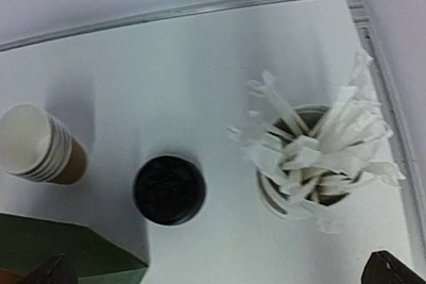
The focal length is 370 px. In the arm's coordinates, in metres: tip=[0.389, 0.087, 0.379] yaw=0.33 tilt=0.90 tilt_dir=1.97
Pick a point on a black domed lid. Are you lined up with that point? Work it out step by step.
Black domed lid: at (169, 188)
Where the gripper would land if it went straight down: (246, 257)
Error right in the picture ≈ -0.093 m
Error up in the picture ≈ 0.087 m
Picture right, in the arm's axes = (cos(yaw), sin(yaw)) = (cos(0.33), sin(0.33)) = (0.946, 0.324)
Picture up, in the arm's axes = (-sin(yaw), cos(yaw)) = (-0.324, 0.946)
Move = error right × picture right + error up × picture up = -0.093 × (0.946, 0.324) + 0.087 × (-0.324, 0.946) = (-0.116, 0.052) m
New position = tip + move = (0.389, 0.087) + (-0.116, 0.052) = (0.273, 0.139) m
Distance to move = √((-0.116)² + 0.052²) = 0.127 m
Lined up (within 0.02 m)? 0.127 ≥ 0.02, so no
